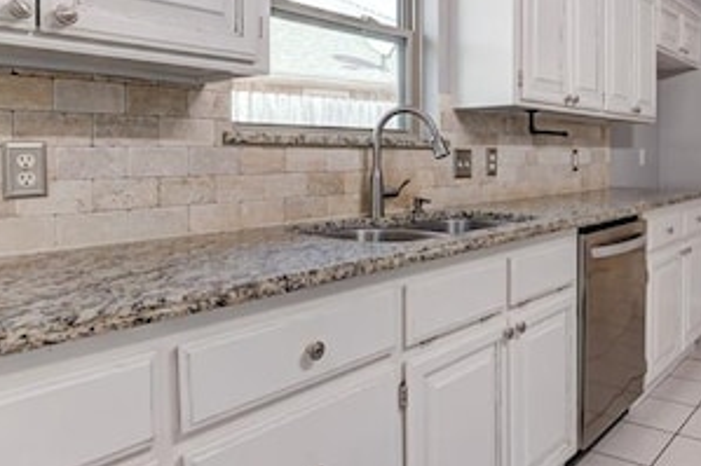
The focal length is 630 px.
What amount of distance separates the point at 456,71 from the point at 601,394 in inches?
53.9

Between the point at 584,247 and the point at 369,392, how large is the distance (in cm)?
105

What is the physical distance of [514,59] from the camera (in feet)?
7.55

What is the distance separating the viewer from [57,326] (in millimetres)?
965

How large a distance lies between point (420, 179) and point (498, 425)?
963 millimetres

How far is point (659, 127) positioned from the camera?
4297 mm

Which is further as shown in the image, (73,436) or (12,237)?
(12,237)

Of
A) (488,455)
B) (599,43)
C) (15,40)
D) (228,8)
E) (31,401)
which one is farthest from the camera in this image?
(599,43)

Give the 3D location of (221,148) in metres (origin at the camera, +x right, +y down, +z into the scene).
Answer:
(-0.33, -0.24, 1.85)

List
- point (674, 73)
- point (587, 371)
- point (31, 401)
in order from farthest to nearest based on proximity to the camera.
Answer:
point (674, 73)
point (587, 371)
point (31, 401)

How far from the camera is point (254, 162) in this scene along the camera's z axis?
6.33 ft

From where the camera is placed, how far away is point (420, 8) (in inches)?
96.7

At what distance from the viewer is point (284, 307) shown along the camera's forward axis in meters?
1.27

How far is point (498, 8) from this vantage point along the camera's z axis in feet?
7.60

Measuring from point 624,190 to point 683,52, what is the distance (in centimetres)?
112

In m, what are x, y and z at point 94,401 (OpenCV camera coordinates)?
(-0.34, 0.23, 1.04)

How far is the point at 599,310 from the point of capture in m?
2.21

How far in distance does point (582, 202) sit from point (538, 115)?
58cm

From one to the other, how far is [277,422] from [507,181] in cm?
187

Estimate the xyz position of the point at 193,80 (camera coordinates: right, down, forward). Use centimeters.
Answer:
(-38, -40, 171)

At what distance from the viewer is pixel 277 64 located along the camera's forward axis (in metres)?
2.08

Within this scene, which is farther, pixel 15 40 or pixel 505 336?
pixel 505 336
